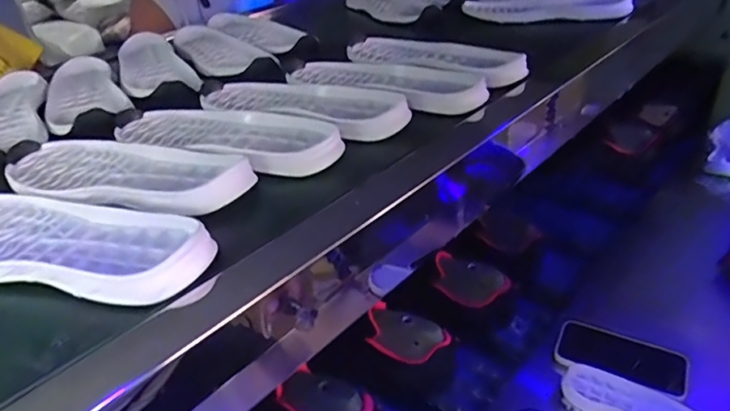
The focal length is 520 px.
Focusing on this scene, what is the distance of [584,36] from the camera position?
854mm

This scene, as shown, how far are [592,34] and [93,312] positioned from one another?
815mm

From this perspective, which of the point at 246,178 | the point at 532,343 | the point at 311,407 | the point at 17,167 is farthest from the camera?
the point at 532,343

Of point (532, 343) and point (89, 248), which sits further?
point (532, 343)

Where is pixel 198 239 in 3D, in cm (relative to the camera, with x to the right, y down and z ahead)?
(-12.2, 2.5, 38.6)

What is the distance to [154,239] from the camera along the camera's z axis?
0.414 metres

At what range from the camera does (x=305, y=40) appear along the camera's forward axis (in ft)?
2.812

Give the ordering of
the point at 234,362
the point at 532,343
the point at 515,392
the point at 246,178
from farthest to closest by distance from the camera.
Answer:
the point at 234,362
the point at 532,343
the point at 515,392
the point at 246,178

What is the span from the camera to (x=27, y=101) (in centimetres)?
70.3

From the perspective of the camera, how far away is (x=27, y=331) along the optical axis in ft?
1.124

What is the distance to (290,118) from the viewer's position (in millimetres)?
556

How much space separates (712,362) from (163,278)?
1.024 meters

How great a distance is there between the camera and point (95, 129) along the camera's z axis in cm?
58.3

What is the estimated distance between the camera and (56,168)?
540 mm

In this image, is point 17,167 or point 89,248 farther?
point 17,167

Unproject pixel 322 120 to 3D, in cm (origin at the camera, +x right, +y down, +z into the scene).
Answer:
(-4.4, -8.8, 54.0)

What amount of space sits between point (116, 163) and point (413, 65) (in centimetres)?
38.1

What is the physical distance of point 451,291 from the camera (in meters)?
0.769

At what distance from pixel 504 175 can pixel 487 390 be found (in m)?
0.476

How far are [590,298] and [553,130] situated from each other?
466 millimetres

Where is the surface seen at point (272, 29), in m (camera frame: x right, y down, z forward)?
(-0.166, -0.314, 0.937)

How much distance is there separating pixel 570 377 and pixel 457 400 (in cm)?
15.2

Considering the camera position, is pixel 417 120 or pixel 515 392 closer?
pixel 417 120
